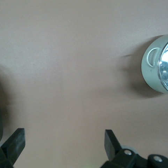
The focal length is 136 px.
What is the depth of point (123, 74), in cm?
61.0
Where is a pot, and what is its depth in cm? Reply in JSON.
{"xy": [151, 68], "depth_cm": 51.6}
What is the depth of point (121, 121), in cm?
64.1
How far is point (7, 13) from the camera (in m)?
0.568
